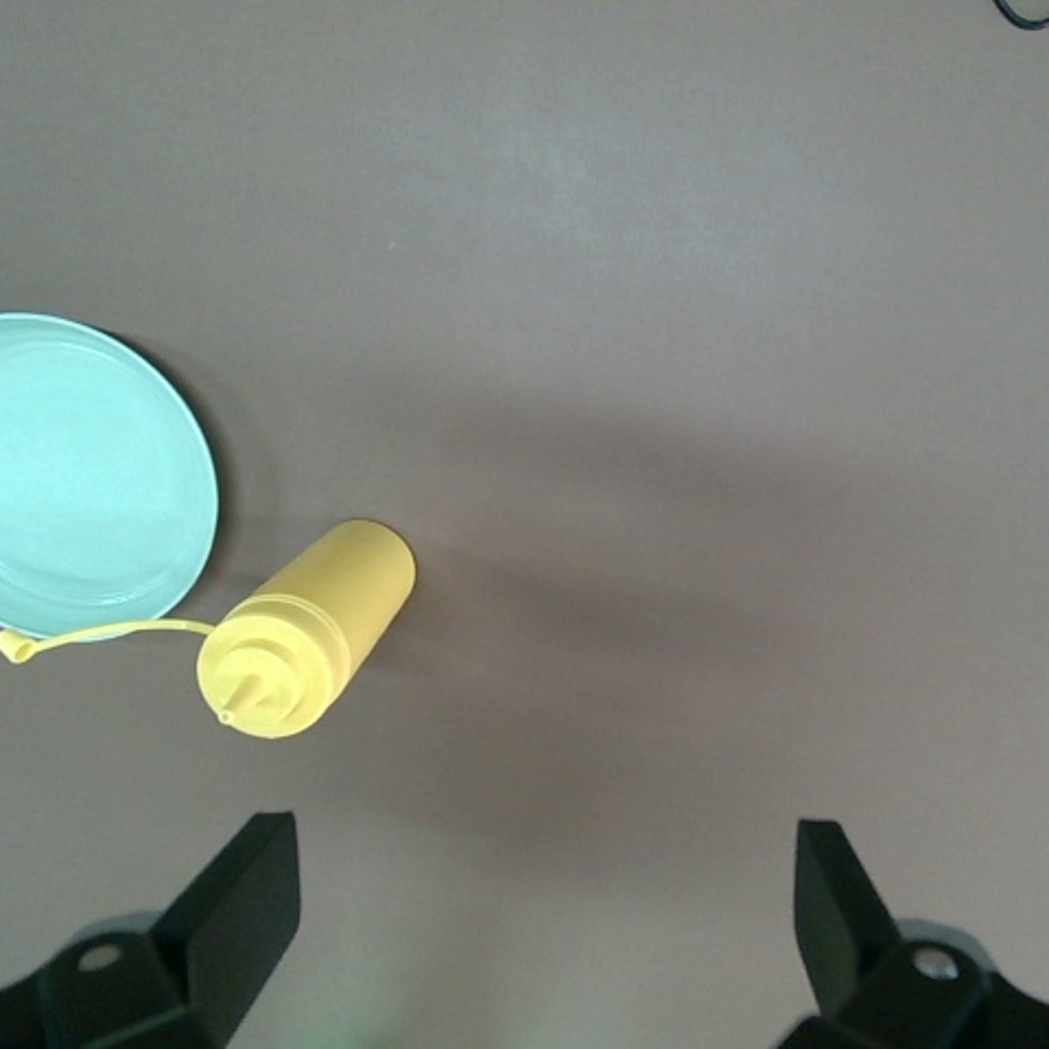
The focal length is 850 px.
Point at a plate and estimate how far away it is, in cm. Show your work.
Position in the image: (60, 460)
Endpoints: (62, 320), (62, 632)
Apparent span = 632 - 320 = 312 px
True span ≈ 19.4 cm
Distance = focal length * true span / apparent span = 850 * 19.4 / 312 = 52.9 cm
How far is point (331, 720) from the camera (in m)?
0.565
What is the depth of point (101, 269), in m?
0.488
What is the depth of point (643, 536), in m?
0.531
